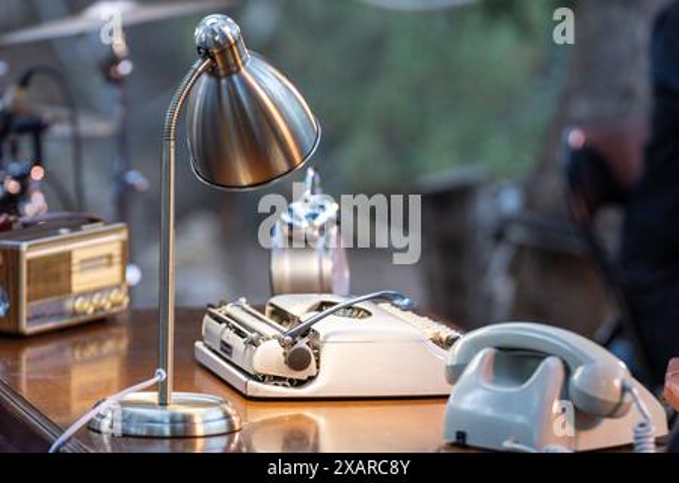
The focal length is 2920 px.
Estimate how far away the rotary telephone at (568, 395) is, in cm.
312.8
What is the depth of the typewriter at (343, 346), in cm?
369.4
